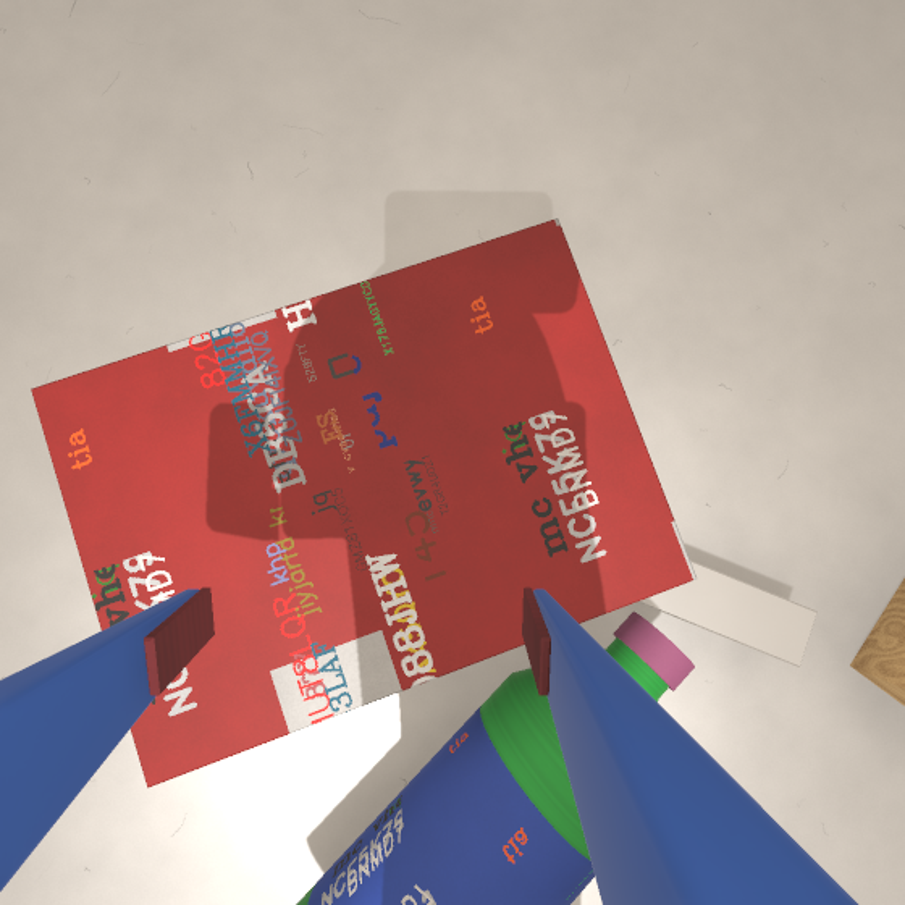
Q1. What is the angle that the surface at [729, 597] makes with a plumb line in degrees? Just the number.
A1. 90

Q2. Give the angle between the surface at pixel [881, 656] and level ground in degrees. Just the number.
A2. 90

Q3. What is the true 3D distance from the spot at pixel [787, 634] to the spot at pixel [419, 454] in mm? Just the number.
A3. 190

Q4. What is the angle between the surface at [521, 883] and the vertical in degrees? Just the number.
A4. 90

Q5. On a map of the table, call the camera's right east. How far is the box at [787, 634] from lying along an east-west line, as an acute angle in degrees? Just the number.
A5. 22

